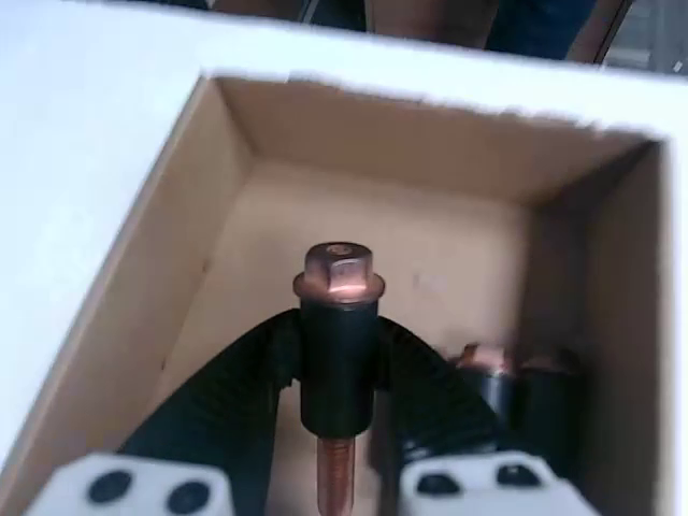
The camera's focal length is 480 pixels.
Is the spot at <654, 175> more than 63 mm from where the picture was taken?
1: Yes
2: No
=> 1: Yes
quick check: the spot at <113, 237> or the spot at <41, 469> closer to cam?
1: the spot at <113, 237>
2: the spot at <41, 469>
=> 2: the spot at <41, 469>
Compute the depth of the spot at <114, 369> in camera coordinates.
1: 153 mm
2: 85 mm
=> 1: 153 mm
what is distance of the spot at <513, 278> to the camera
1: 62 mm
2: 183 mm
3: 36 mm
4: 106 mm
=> 2: 183 mm
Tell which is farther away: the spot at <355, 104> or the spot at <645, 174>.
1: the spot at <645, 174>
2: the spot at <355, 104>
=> 2: the spot at <355, 104>
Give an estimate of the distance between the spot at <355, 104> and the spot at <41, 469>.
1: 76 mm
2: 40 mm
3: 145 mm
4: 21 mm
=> 3: 145 mm
